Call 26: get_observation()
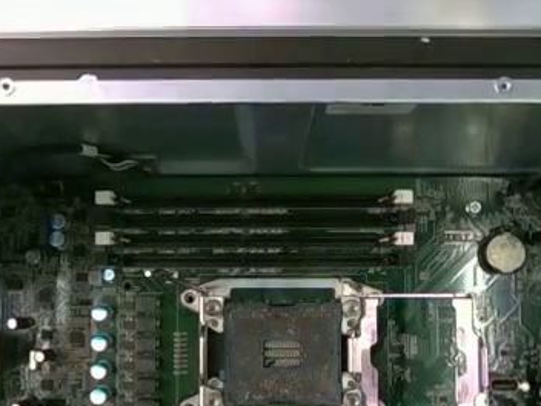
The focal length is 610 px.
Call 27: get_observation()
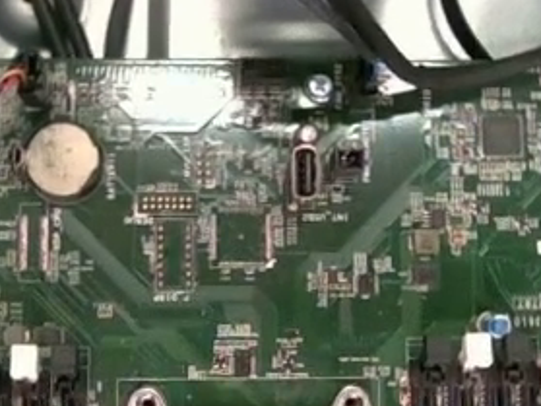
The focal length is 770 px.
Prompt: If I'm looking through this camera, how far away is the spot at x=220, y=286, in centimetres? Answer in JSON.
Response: {"answer_cm": 21.0}

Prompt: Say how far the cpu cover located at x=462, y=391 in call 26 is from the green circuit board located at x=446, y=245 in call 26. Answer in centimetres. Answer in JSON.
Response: {"answer_cm": 7.4}

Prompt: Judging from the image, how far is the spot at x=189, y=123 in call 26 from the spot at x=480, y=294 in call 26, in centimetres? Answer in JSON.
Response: {"answer_cm": 17.8}

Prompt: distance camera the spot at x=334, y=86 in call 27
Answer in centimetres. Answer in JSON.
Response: {"answer_cm": 22.3}

